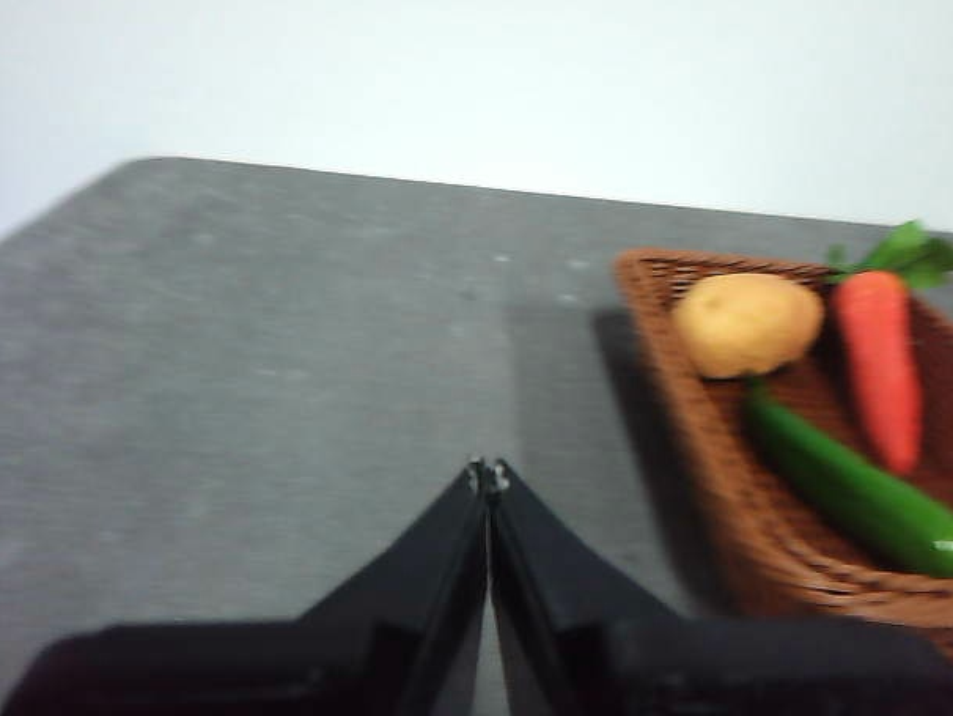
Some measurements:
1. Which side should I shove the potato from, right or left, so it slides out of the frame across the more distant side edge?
right
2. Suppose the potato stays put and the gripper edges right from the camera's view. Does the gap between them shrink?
yes
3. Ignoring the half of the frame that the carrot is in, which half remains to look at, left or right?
left
